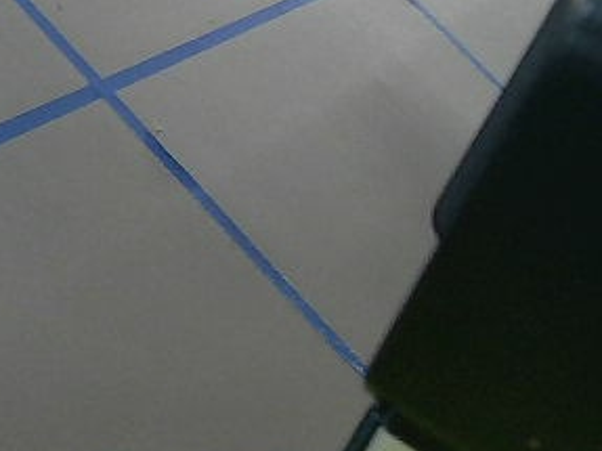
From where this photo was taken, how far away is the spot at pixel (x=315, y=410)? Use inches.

Approximately 19.1 in.

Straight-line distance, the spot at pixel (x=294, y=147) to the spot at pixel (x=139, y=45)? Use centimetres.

Approximately 11.6 cm.

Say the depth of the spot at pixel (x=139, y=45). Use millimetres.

Approximately 572 mm.

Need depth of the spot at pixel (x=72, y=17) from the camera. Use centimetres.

Approximately 54.9 cm.

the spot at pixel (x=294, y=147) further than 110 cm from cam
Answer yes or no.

No.

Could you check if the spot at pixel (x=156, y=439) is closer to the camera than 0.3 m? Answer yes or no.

No.

